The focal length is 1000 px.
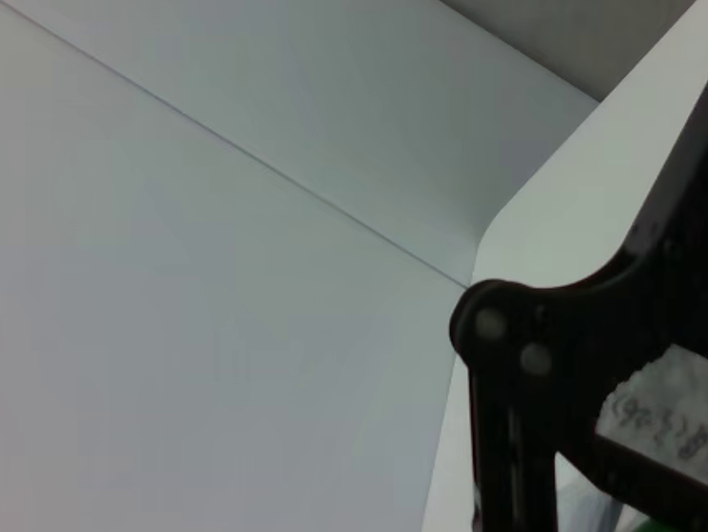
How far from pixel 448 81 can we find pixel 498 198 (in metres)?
0.122

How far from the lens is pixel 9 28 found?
0.737 metres

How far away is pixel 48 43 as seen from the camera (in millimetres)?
747

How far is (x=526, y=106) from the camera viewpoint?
95.5 cm

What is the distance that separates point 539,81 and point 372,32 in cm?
17.9

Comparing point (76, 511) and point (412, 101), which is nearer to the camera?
point (76, 511)

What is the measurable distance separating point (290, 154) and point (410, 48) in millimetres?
188

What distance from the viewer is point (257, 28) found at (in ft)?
2.791

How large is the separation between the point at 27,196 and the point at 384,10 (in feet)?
1.330

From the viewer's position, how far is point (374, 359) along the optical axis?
762 millimetres

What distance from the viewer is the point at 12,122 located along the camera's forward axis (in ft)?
2.300

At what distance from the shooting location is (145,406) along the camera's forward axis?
0.649 m

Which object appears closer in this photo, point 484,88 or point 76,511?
point 76,511

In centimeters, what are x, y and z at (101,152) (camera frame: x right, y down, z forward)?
(-18.6, -8.4, 72.7)

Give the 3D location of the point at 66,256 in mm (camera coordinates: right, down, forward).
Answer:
(-196, -7, 673)

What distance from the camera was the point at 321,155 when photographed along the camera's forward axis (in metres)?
0.824

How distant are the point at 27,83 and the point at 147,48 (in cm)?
10.9

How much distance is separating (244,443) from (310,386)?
0.238 feet

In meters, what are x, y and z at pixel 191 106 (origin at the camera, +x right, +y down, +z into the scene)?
(-0.128, -0.127, 0.784)

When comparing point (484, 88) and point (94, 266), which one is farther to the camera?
point (484, 88)

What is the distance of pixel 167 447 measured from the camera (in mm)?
644
